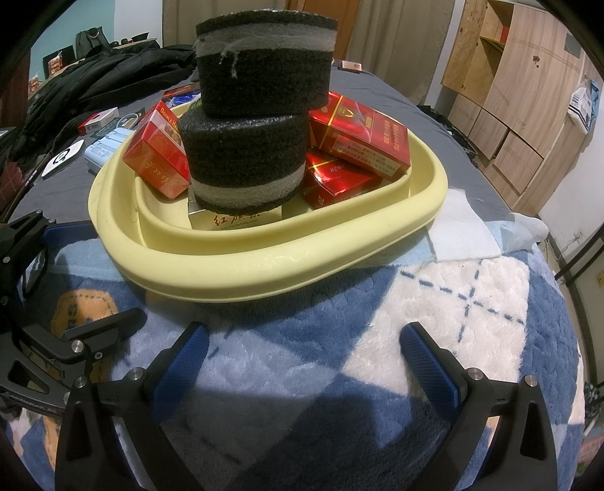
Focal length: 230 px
the surface at (267,446) camera depth ... 2.9 inches.
the surface at (361,387) distance from lens ... 3.5 inches.
camera-to-surface at (462,209) distance ... 6.6 inches.
the surface at (383,101) depth estimate ... 13.3 inches.
